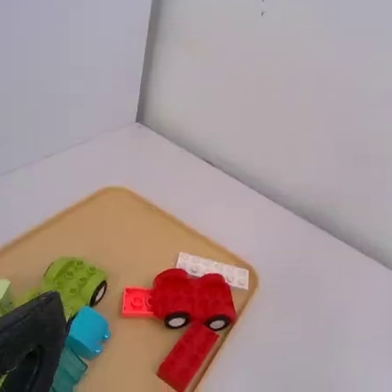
- gap fingertips the white brick at column 213, row 268: 36.7 centimetres
